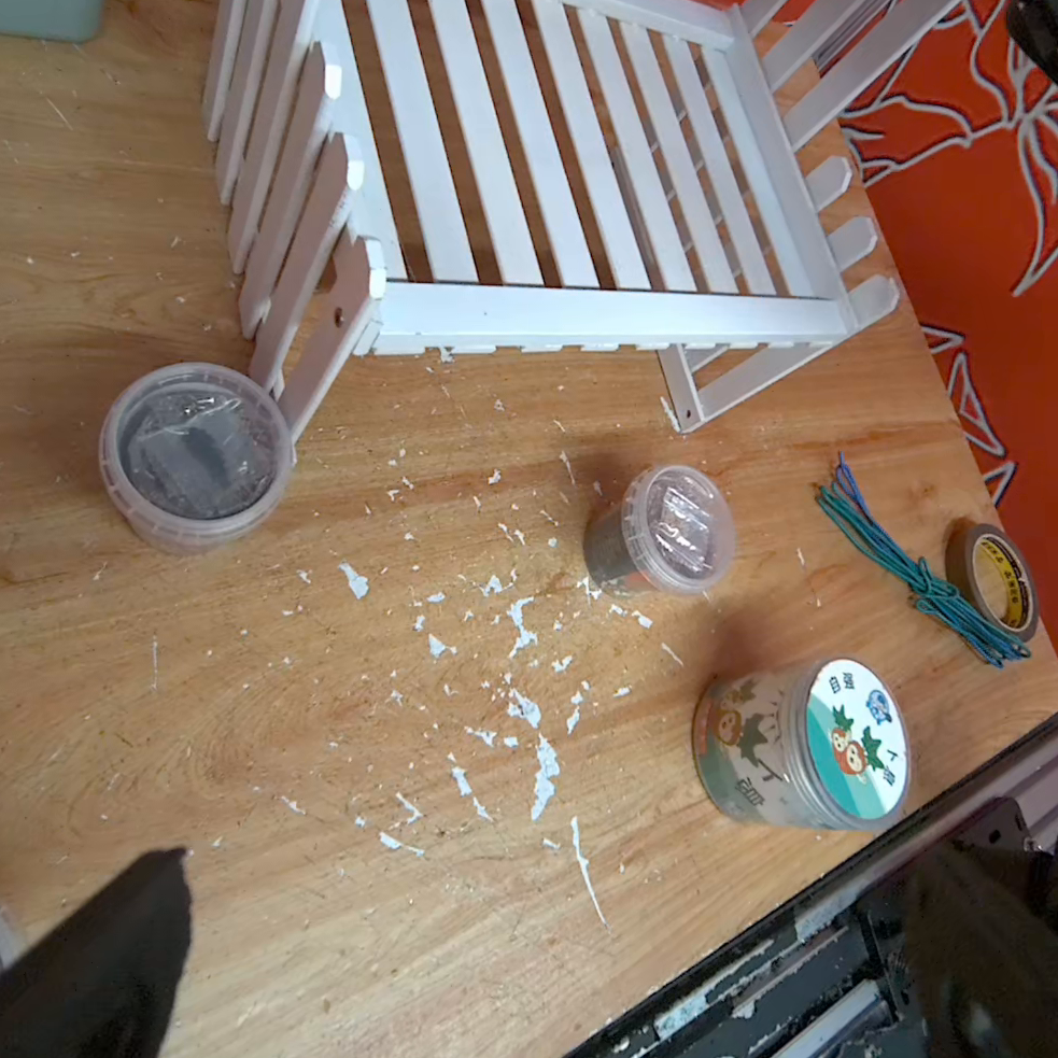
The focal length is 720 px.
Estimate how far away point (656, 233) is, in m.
0.368
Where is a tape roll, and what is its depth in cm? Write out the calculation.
Pixel: (984, 563)
Edge pixels: (952, 534), (1038, 620)
Size in the image = √((1038 - 952)² + (620 - 534)²) = 122 px
Physical size ≈ 10.9 cm
Distance = focal length × physical size / size in the image = 720 × 10.9 / 122 = 64.3 cm
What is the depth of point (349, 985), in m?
0.309
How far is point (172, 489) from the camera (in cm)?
28.2
